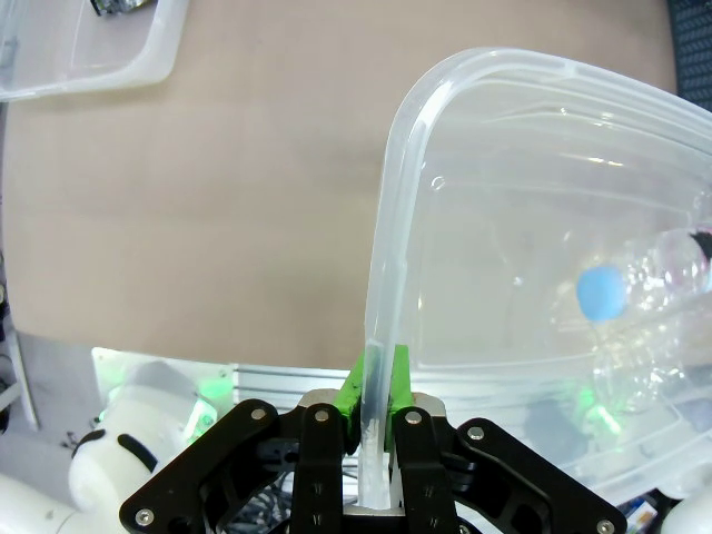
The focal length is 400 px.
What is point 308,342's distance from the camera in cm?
42.3

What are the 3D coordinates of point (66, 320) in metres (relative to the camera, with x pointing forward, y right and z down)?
(0.399, -0.352, 0.058)

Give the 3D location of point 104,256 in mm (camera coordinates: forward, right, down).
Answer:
(386, -279, -18)

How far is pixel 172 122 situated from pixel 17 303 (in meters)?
0.318

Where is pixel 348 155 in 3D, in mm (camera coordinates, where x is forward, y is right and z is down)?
(383, -7, -115)

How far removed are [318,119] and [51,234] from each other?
13.21 inches

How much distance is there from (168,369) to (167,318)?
0.180 metres

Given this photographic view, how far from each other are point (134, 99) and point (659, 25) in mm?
671

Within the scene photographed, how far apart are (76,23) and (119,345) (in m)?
0.388

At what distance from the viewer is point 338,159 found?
383 millimetres

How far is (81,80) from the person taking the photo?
1.113 feet

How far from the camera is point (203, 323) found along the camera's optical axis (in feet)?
1.347

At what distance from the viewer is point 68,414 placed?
137.6cm

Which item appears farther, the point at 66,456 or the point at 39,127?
the point at 66,456

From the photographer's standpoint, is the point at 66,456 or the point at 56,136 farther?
the point at 66,456

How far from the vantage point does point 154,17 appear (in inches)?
13.08

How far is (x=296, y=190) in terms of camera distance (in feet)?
1.271

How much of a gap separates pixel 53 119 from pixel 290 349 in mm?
387

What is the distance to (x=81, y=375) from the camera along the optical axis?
1346 mm

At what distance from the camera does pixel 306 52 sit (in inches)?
14.03

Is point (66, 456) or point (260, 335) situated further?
point (66, 456)
